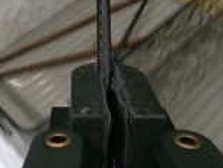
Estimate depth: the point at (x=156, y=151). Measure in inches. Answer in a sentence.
The point at (x=156, y=151) appears at a camera distance of 2.9 inches.
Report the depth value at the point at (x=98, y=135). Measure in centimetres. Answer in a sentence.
The camera sees the point at (x=98, y=135) at a depth of 7.5 centimetres.
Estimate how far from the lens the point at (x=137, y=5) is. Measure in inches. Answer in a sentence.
The point at (x=137, y=5) is at a depth of 14.5 inches.
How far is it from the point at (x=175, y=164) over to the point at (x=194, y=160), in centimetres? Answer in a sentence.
Going straight from the point at (x=175, y=164) to the point at (x=194, y=160) covers 0.4 centimetres.
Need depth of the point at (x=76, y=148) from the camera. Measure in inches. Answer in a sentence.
The point at (x=76, y=148) appears at a camera distance of 2.6 inches.
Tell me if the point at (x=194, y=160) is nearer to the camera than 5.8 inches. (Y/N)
Y
